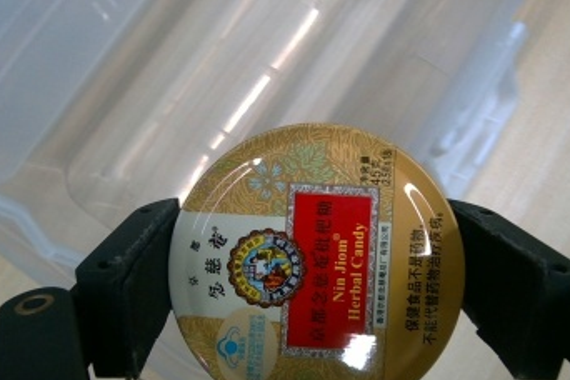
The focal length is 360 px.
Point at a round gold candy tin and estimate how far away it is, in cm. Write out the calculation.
Pixel: (319, 260)
Edges: (170, 260), (462, 260)
Size in the image = 462 - 170 = 292 px
Physical size ≈ 6.6 cm
Distance from the camera = focal length × physical size / size in the image = 360 × 6.6 / 292 = 8.1 cm
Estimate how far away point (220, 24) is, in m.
0.255
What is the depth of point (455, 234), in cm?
8.0
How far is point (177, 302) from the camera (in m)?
0.083
